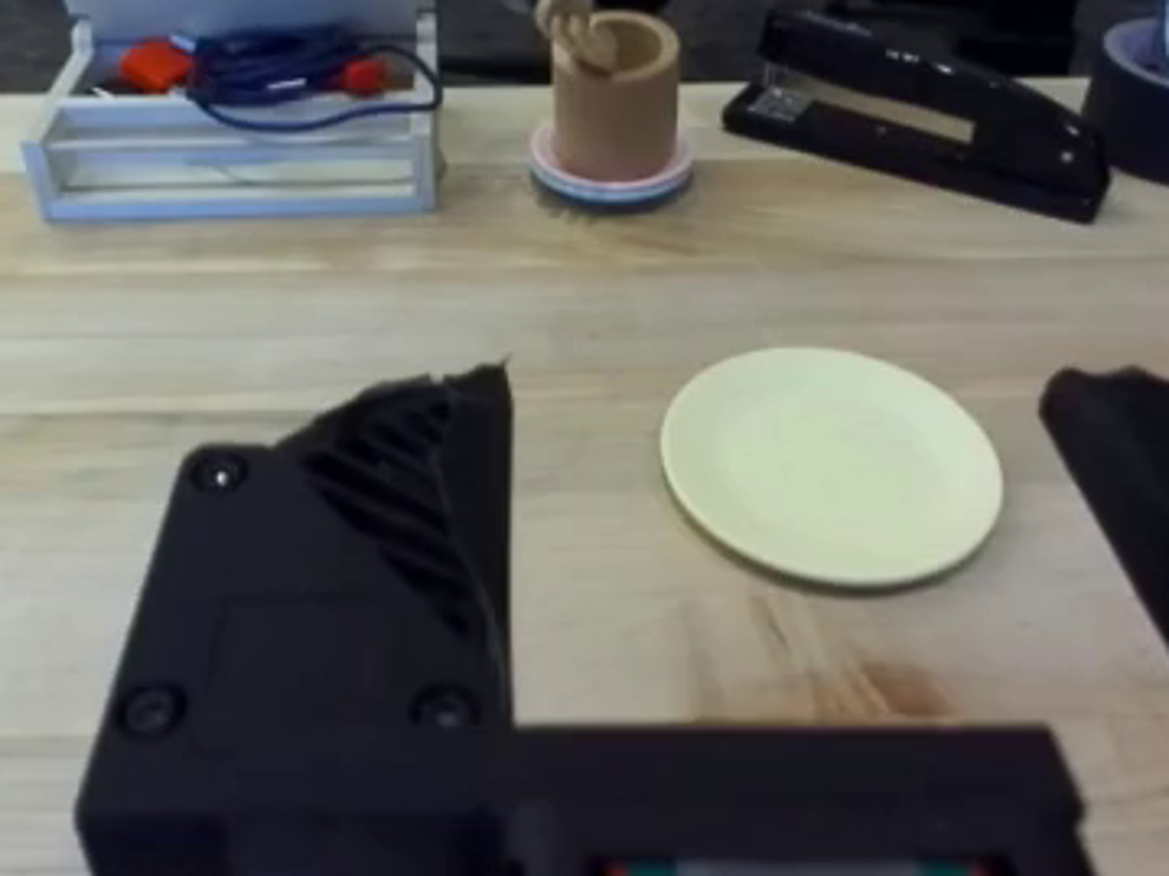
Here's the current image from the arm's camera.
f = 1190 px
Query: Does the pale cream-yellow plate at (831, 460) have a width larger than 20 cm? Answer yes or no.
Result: No
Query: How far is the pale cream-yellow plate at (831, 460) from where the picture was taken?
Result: Maybe 41.7 cm.
